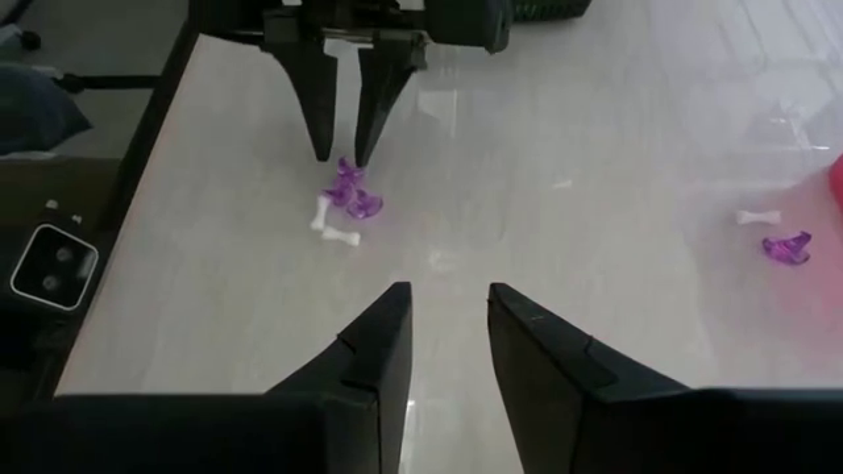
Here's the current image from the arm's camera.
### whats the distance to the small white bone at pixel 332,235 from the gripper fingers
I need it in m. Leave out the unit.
0.186

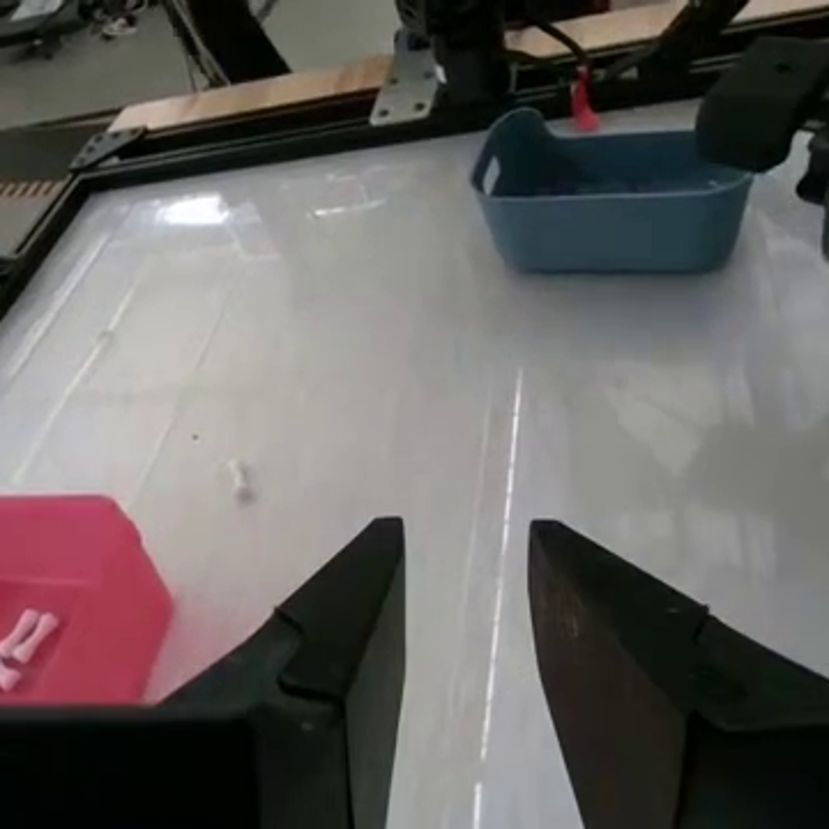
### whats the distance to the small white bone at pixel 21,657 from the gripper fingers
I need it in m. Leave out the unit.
0.322

